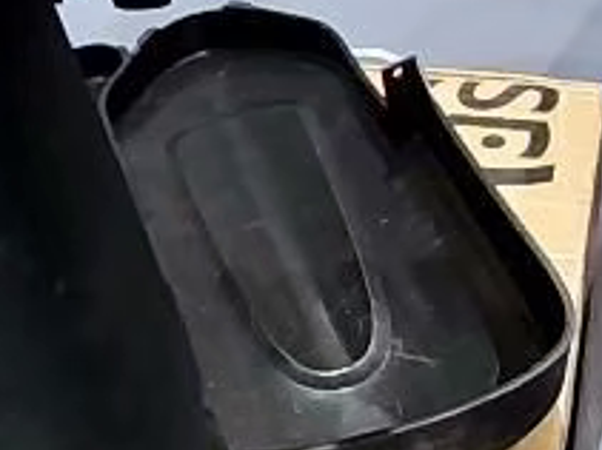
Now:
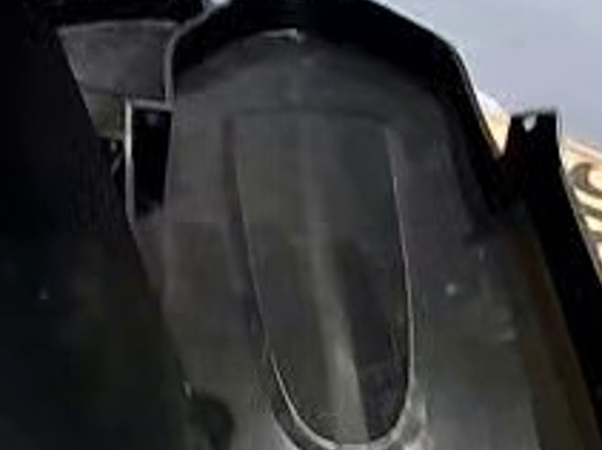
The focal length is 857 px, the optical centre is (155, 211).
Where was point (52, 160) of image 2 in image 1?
on the gripper
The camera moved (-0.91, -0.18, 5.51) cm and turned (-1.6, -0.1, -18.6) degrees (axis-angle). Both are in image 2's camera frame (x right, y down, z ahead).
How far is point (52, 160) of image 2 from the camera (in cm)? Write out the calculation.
Same point in image 1: it moves with the camera, so can't triangulate
Depth by eye ≈ 7.0 cm
